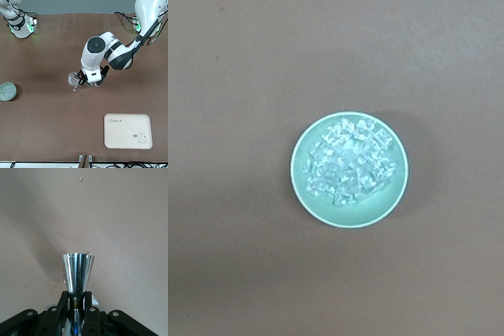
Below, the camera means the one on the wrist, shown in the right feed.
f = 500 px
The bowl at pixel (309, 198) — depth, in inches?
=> about 23.4 inches
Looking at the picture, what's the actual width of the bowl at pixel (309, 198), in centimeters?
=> about 13.8 centimeters
